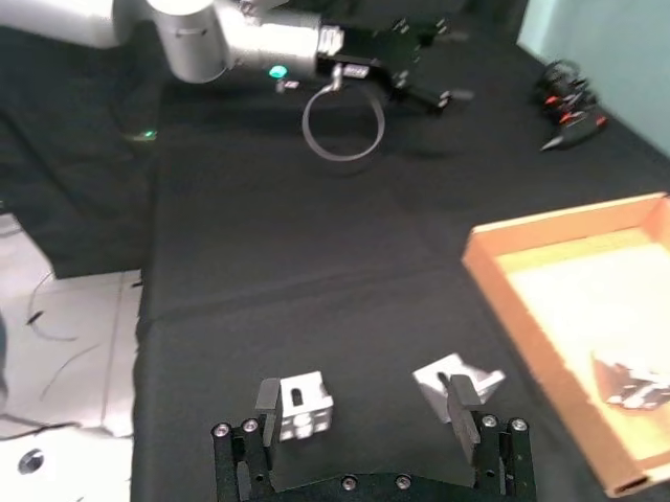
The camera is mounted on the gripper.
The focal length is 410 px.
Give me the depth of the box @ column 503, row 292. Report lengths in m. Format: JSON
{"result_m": 0.316}
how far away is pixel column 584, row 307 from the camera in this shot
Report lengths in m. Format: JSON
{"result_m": 0.339}
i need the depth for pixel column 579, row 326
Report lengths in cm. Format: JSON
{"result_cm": 32.6}
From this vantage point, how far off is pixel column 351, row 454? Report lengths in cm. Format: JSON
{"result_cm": 25.7}
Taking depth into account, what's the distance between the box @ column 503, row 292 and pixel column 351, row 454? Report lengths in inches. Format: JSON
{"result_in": 6.5}
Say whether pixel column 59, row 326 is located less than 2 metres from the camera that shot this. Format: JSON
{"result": true}
